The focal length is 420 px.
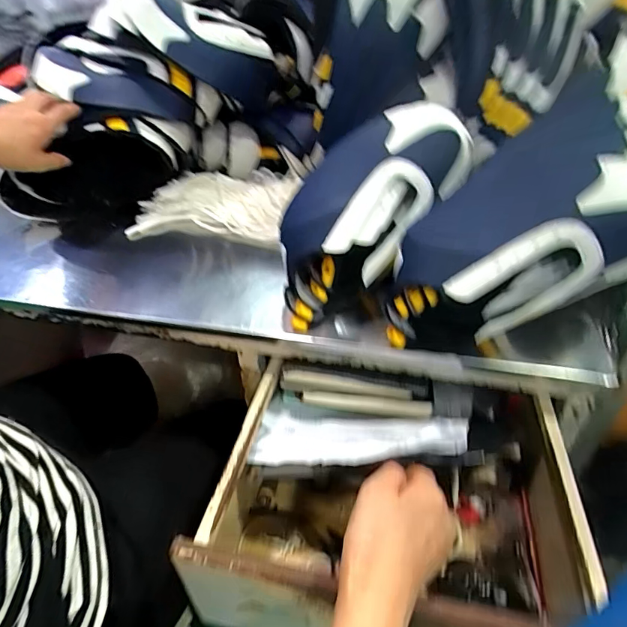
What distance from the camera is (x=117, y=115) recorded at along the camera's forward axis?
1.941 feet

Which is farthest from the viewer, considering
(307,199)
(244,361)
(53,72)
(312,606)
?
(53,72)

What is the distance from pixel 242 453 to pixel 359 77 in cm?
48.5

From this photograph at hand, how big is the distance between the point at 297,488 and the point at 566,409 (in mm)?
304

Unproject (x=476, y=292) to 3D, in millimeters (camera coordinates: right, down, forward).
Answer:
(142, -18, 367)

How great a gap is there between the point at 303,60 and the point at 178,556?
704 millimetres

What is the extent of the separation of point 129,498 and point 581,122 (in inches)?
22.64

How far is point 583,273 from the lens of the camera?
0.362 metres

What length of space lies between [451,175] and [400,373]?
207 millimetres

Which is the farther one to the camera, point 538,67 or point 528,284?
point 538,67

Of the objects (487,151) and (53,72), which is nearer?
(487,151)

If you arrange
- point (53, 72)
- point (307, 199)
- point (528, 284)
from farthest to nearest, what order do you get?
point (53, 72), point (307, 199), point (528, 284)

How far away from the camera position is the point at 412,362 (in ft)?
1.396

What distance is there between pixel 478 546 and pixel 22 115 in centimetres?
72.7

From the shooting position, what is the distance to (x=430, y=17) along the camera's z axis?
449 millimetres

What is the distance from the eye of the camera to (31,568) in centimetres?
27.5

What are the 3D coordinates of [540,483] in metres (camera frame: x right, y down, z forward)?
(0.234, 0.175, 0.433)

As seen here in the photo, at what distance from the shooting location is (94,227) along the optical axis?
664mm

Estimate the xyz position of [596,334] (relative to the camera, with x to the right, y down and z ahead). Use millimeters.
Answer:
(285, 21, 423)

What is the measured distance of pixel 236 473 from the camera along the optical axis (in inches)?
14.84

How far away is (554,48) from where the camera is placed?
1.475ft

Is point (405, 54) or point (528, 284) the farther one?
point (405, 54)

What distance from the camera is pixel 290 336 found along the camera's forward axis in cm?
43.9
